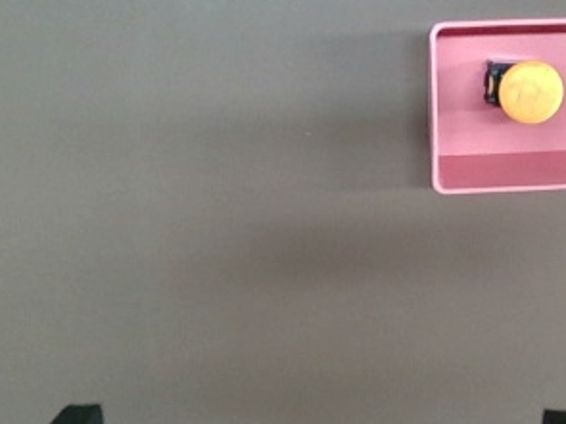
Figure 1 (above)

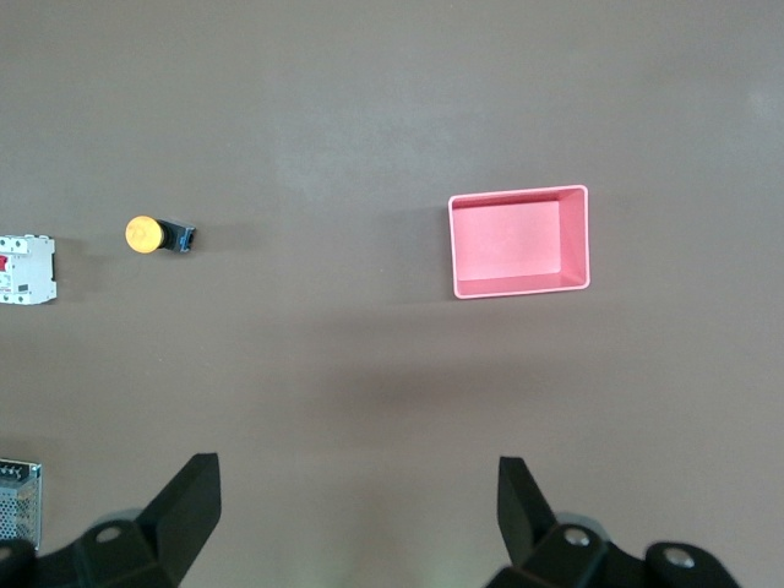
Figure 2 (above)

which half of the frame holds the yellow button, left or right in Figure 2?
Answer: Left
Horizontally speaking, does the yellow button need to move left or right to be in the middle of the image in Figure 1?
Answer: Left
